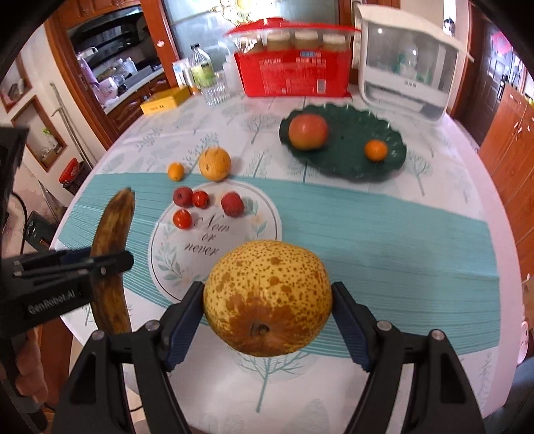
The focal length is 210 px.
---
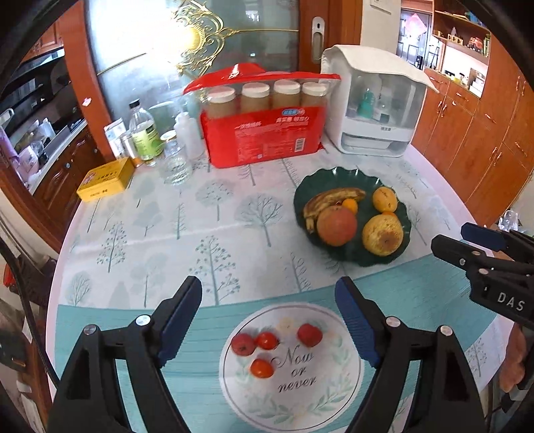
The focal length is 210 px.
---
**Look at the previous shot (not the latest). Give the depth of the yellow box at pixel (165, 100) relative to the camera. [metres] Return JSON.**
{"value_m": 0.526}

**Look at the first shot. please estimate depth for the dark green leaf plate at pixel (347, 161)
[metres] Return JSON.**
{"value_m": 0.303}

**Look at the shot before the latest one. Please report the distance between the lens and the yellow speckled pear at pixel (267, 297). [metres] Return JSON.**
{"value_m": 0.083}

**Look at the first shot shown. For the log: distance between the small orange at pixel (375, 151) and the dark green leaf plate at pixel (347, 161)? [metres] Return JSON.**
{"value_m": 0.052}

